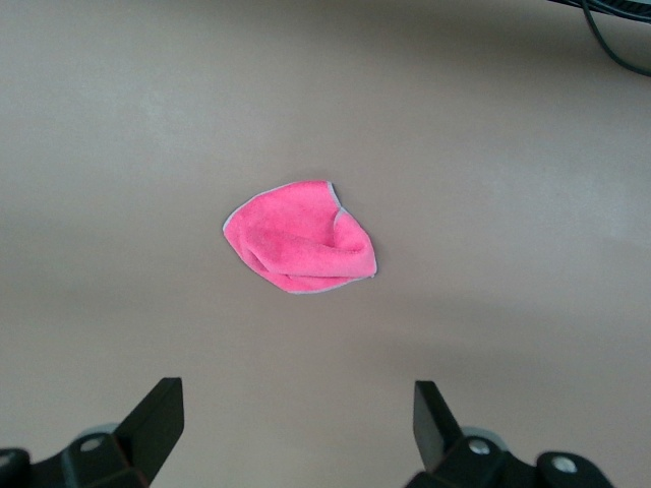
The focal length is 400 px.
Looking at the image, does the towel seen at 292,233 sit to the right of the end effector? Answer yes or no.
No
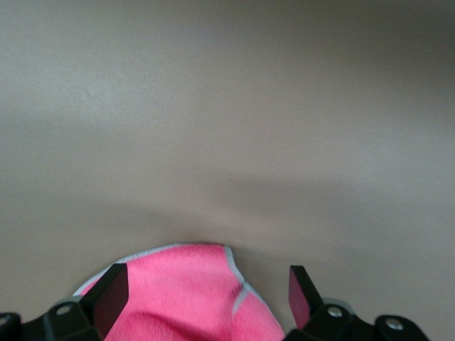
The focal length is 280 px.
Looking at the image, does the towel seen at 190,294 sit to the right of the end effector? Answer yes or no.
No
